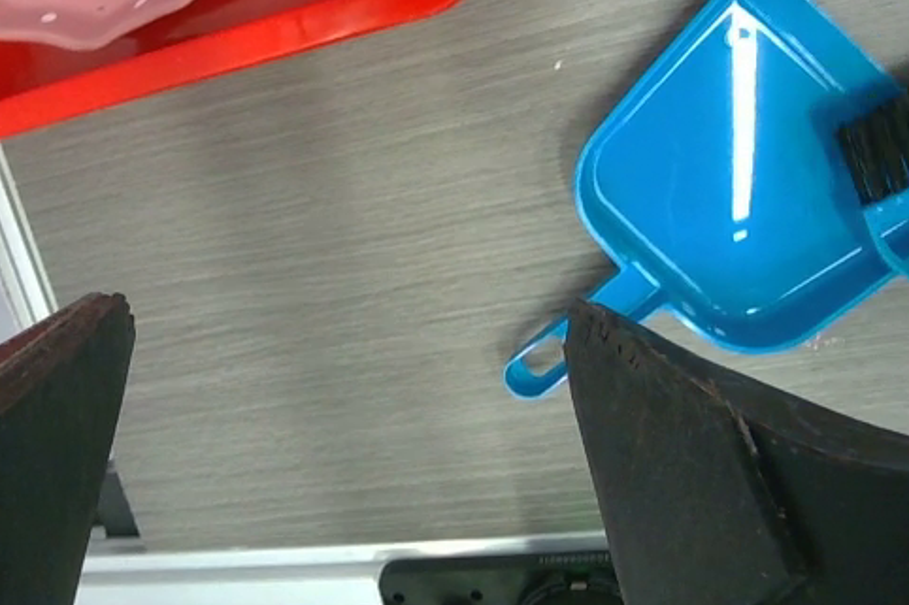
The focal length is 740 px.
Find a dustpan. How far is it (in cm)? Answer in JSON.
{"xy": [713, 189], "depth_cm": 29.2}
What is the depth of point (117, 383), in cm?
14.0
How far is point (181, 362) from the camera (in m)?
0.375
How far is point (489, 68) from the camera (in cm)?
30.1
